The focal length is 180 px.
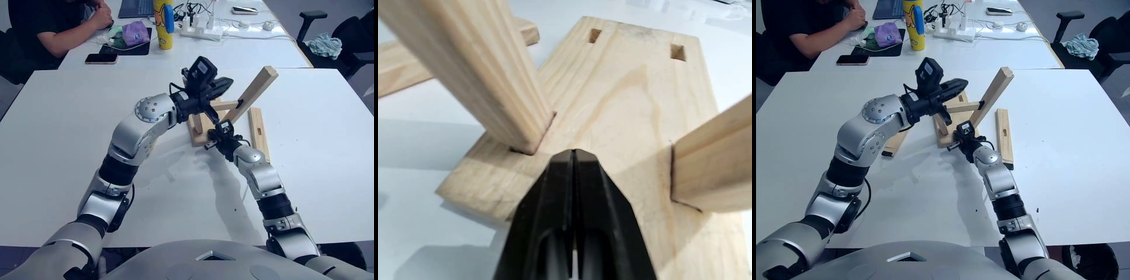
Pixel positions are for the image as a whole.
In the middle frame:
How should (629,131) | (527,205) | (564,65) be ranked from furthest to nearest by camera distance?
1. (564,65)
2. (629,131)
3. (527,205)

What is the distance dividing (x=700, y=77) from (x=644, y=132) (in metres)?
0.083

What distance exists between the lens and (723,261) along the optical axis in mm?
78

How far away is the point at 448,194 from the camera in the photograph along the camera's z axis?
88 mm

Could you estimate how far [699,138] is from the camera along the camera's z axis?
0.287ft

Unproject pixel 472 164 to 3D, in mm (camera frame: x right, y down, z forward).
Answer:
(-51, 8, 95)

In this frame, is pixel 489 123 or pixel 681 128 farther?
pixel 681 128

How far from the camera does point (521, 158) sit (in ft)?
0.324

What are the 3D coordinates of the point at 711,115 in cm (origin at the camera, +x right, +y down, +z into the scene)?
(9.8, -2.2, 12.1)

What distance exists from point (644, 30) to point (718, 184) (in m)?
0.175

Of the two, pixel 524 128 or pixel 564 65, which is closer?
pixel 524 128

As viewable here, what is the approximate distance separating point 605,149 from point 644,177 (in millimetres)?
26

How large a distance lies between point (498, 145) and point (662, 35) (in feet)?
0.625

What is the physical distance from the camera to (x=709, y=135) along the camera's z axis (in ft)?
0.269

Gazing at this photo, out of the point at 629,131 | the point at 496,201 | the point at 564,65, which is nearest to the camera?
the point at 496,201

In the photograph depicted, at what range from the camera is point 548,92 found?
127mm

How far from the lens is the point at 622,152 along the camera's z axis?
104mm

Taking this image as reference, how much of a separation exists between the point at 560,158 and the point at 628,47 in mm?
136

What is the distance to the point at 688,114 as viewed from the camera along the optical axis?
12.1 centimetres

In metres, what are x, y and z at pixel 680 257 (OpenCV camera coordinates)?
(0.050, 0.049, 0.079)

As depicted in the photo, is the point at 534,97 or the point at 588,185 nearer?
the point at 588,185

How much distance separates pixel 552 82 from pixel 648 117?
7.4cm

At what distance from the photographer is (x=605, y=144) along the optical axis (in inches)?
4.19
